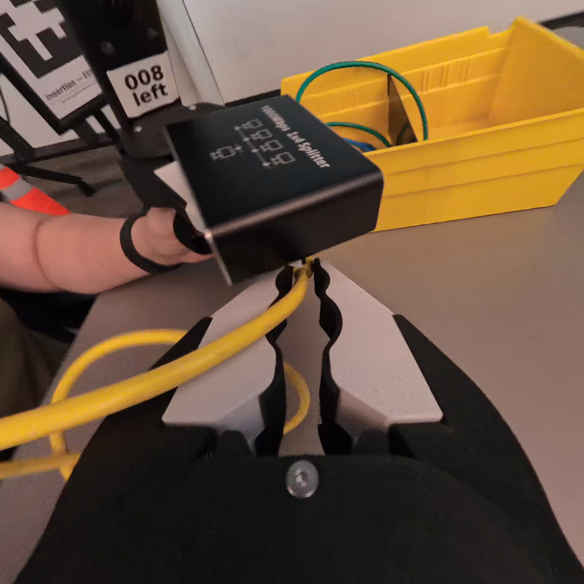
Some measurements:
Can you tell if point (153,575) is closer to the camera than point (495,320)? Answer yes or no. yes
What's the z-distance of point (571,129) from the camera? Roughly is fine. around 19 centimetres
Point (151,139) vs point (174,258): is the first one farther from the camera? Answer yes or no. no
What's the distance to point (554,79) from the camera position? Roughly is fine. around 25 centimetres
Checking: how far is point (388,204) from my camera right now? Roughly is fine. around 27 centimetres
